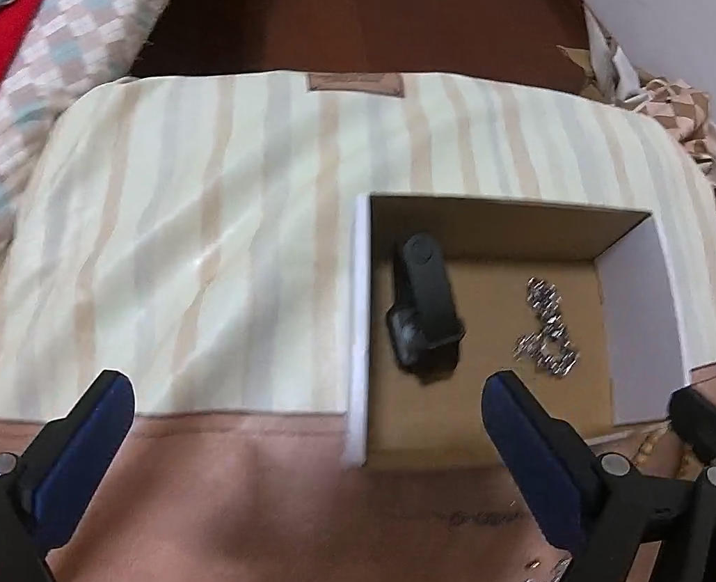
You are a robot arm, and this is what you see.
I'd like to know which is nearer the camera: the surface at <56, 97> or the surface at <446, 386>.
surface at <446, 386>
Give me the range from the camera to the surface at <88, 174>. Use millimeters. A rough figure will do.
258
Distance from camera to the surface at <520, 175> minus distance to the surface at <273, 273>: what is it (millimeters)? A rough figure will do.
49
